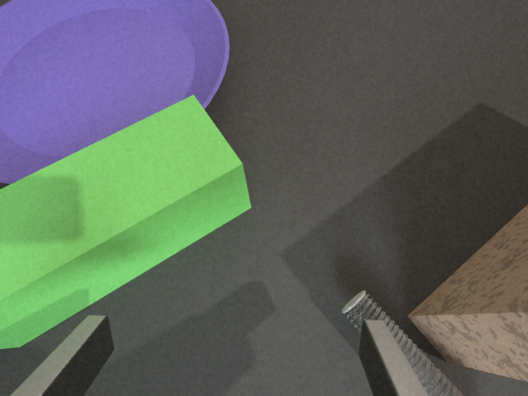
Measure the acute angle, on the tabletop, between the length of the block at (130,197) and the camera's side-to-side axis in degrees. 33°
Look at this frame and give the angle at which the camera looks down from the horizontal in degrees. 66°
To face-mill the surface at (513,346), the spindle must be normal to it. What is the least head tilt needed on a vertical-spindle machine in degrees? 90°
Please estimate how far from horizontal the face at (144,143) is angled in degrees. 0°
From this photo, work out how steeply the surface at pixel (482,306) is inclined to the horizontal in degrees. 90°
